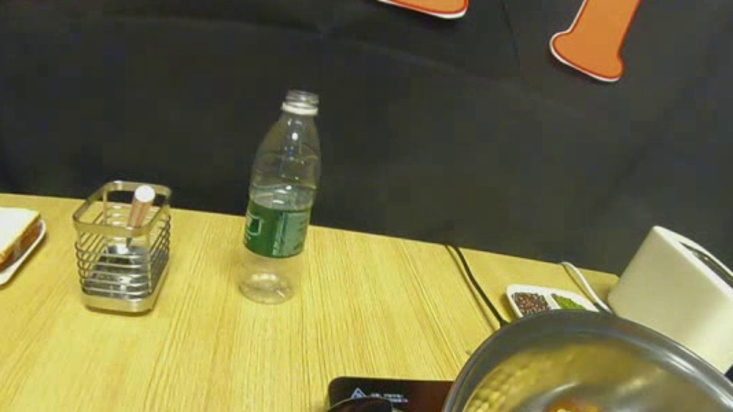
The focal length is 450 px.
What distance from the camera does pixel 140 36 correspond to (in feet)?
1.790

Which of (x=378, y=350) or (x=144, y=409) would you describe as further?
(x=378, y=350)

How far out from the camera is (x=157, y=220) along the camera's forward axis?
1.208 ft

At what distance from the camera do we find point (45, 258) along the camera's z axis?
1.327ft

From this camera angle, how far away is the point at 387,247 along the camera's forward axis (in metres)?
0.633

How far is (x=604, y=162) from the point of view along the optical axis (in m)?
0.730

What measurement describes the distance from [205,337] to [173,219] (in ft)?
0.880

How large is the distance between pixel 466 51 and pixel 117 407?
656 millimetres

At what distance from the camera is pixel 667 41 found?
2.012 feet

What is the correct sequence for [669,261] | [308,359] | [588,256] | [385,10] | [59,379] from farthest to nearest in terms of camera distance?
[588,256], [385,10], [669,261], [308,359], [59,379]

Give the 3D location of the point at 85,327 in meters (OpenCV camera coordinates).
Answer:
(-0.260, 0.110, 0.329)

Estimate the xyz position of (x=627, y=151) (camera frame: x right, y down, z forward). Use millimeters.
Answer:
(485, -141, 723)

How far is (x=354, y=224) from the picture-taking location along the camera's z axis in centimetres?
74.0

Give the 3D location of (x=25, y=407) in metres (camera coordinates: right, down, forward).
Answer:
(-0.265, 0.151, 0.223)

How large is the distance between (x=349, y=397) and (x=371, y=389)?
1.8cm

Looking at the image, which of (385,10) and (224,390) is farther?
(385,10)

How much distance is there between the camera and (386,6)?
578 mm

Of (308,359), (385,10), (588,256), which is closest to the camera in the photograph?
(308,359)

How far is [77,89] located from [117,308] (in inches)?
17.47

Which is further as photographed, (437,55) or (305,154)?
(437,55)

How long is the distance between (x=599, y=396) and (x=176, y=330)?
35.4 cm

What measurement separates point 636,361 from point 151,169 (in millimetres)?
692

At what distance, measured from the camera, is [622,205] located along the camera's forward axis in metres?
0.781
